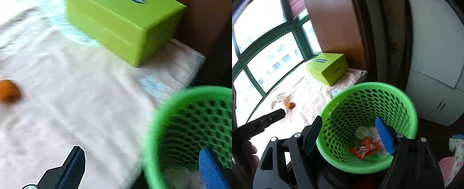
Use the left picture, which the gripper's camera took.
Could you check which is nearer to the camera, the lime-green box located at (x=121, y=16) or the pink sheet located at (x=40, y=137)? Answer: the pink sheet
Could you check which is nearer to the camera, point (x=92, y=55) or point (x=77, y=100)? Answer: point (x=77, y=100)
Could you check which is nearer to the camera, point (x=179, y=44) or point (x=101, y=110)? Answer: point (x=101, y=110)
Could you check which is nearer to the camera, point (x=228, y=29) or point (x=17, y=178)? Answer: point (x=17, y=178)
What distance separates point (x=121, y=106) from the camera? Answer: 12.2 inches
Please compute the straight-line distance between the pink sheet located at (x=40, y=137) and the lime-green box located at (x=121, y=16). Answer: 8.6 inches
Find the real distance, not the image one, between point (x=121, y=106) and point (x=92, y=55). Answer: 4.8 inches
